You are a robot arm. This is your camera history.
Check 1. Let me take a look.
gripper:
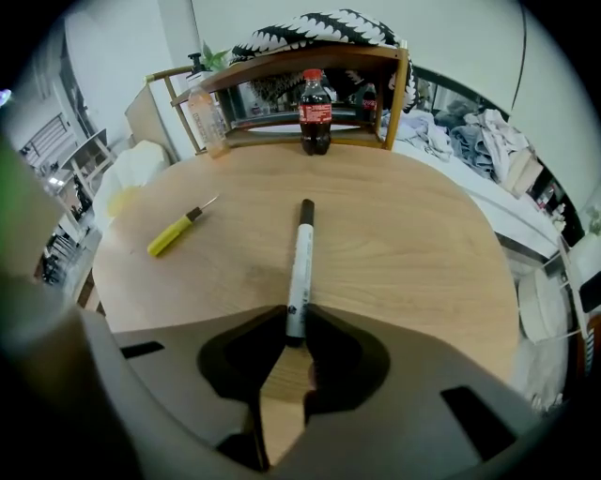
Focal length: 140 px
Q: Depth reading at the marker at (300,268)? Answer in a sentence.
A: The camera depth at the marker at (300,268) is 12.2 cm.
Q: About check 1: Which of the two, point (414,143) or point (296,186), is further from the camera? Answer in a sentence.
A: Given point (414,143) and point (296,186), the farther one from the lens is point (414,143).
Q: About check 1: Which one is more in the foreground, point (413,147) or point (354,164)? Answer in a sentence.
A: Comparing point (413,147) with point (354,164), the nearer to the camera is point (354,164).
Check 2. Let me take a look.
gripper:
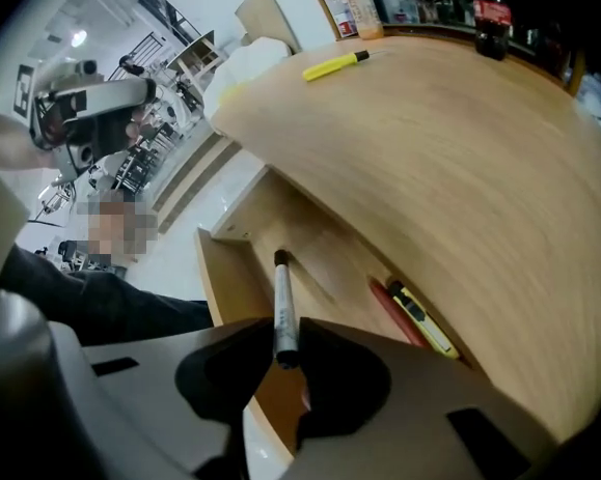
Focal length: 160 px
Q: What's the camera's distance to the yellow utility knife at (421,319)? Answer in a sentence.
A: From the viewpoint of this photo, the yellow utility knife at (421,319) is 11.9 cm away.
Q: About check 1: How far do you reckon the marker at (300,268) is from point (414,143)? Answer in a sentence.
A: The estimated distance from point (414,143) to the marker at (300,268) is 77.0 cm.
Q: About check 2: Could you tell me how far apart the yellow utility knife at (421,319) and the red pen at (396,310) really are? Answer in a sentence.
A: Taking depth into account, the yellow utility knife at (421,319) and the red pen at (396,310) are 2.7 cm apart.
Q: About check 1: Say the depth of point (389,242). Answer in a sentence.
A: Point (389,242) sits 14.1 cm from the camera.
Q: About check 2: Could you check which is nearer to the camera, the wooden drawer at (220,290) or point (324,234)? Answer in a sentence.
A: The wooden drawer at (220,290) and point (324,234) differ in depth, and the closer of them is the wooden drawer at (220,290).
